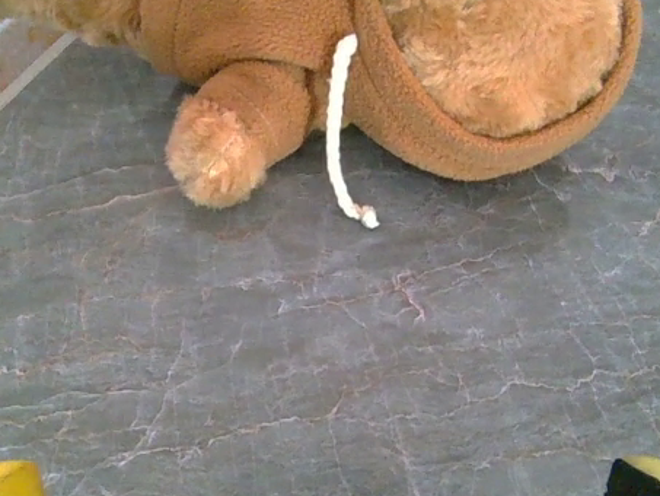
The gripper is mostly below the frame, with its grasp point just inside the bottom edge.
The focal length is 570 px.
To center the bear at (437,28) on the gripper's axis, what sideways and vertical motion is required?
1.5 inches right and 2.5 inches up
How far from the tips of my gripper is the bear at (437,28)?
Approx. 6.3 inches
